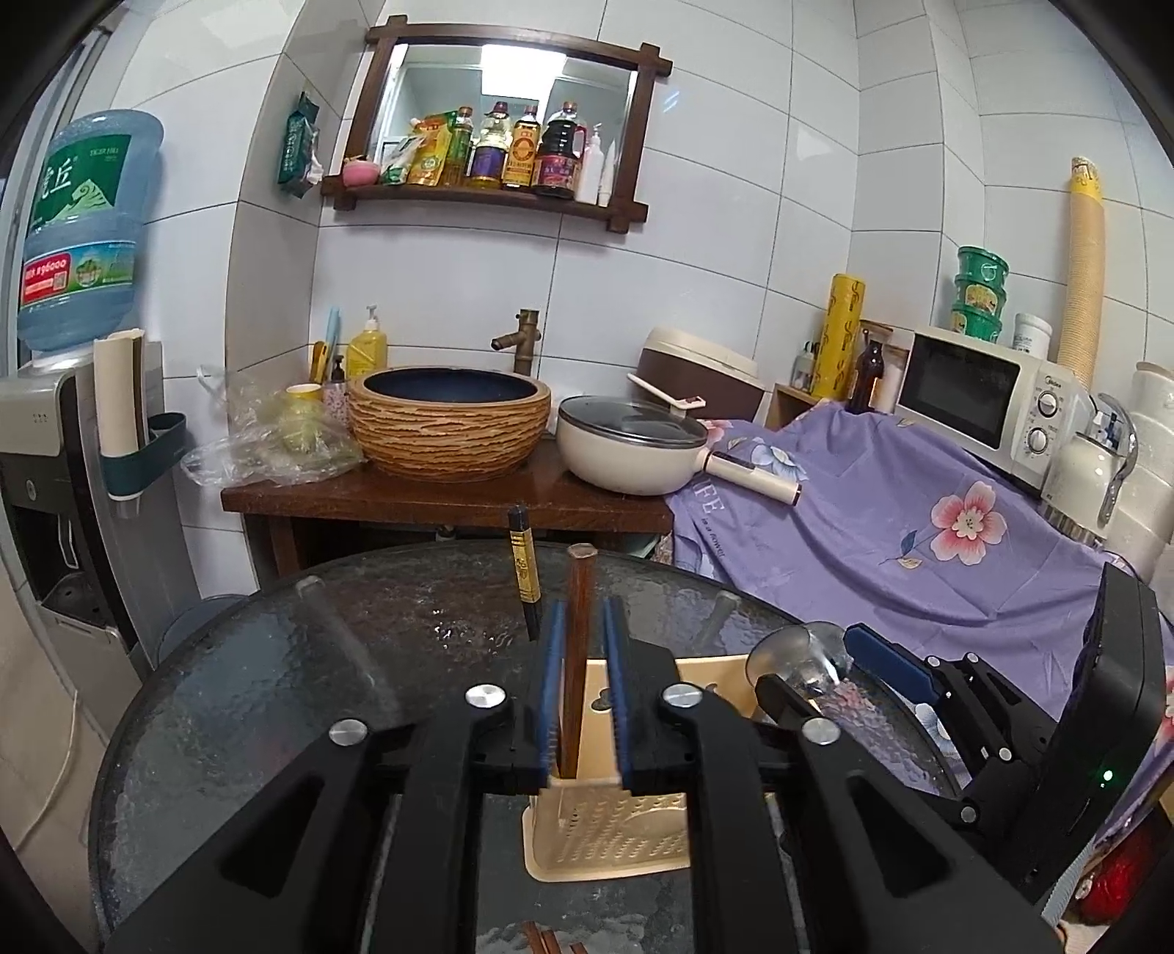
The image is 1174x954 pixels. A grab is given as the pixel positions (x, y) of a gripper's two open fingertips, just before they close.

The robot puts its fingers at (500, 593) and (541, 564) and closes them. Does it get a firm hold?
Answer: Yes

